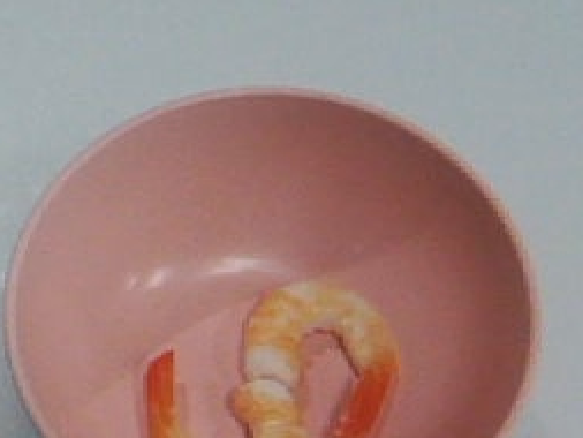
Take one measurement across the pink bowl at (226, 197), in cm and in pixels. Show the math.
Physical size: about 12.9 cm
Edges: (8, 322), (535, 322)
Size in pixels = 535 - 8 = 527 px
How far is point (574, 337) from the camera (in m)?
0.34
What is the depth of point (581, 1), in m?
0.40
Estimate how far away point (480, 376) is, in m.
0.28
